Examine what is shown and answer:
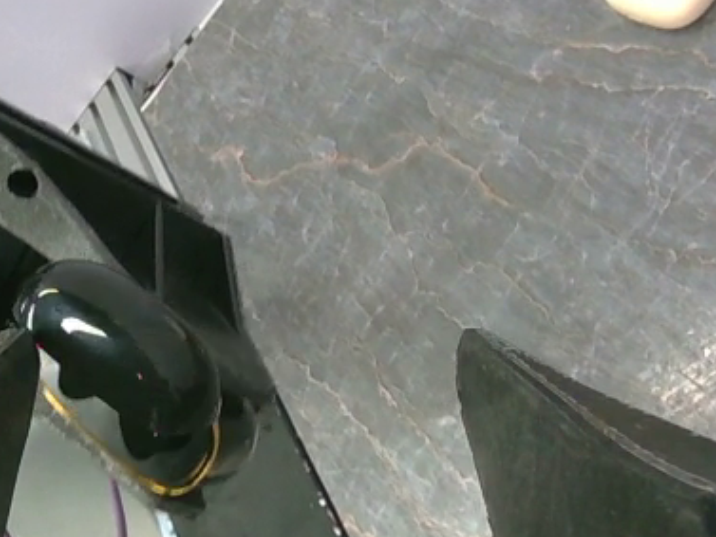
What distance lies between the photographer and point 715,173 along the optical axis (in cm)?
35.4

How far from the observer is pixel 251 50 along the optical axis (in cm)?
58.5

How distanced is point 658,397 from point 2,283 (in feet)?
0.901

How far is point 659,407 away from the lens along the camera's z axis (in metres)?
0.341

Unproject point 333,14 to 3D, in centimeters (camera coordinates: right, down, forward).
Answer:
(-1.8, -18.6, 53.7)

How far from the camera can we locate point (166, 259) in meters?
0.203

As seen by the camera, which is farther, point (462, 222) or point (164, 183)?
point (164, 183)

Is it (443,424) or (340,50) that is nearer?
(443,424)

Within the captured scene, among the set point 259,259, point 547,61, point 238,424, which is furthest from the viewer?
point 259,259

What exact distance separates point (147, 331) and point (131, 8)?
617 millimetres

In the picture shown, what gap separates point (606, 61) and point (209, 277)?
10.97 inches

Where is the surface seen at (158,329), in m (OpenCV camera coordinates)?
(-0.038, 0.012, 0.140)

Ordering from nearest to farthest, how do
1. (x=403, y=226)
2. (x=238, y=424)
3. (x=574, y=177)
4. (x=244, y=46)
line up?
(x=238, y=424)
(x=574, y=177)
(x=403, y=226)
(x=244, y=46)

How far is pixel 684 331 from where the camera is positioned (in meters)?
0.343

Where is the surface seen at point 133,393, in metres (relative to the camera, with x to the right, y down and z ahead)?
(-0.043, 0.024, 0.140)

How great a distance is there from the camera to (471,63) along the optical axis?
0.451 metres

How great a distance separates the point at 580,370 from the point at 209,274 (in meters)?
0.218

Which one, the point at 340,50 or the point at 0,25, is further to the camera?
the point at 0,25

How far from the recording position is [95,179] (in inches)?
8.02

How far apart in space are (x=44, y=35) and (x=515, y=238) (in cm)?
48.7

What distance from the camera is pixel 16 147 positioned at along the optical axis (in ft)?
0.583

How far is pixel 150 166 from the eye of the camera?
62.2cm
